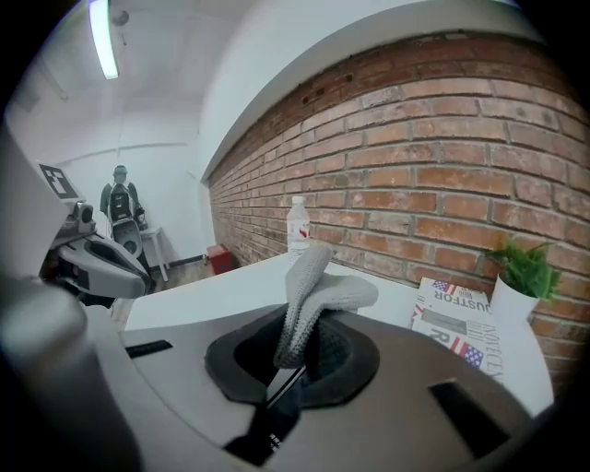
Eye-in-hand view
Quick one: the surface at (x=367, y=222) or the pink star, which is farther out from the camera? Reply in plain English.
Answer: I can't spot any pink star.
Where along the depth axis is the cloth, counting from the camera, in inches? Reply in plain English.
Answer: Depth: 4 in.
